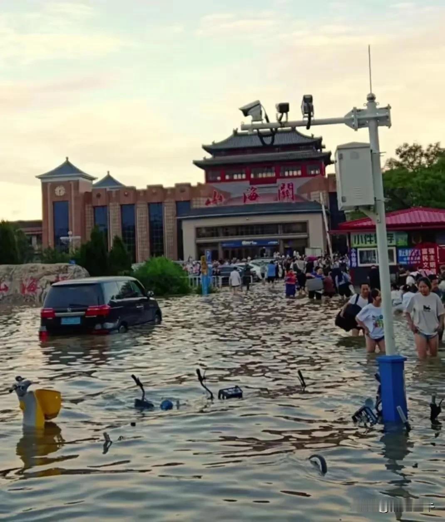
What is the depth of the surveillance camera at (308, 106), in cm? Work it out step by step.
Edges: (306, 94), (307, 117)
Real size ≈ 25.9 cm
Size in pixels = √((307 − 306)² + (117 − 94)²) = 23 px
Focal length ≈ 780 px
Depth = focal length × real size / size in pixels = 780 × 25.9 / 23 = 878.3 cm
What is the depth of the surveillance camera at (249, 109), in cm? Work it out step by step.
Edges: (239, 109), (262, 109)
Real size ≈ 27.5 cm
Size in pixels = 262 − 239 = 23 px
Depth = focal length × real size / size in pixels = 780 × 27.5 / 23 = 932.6 cm
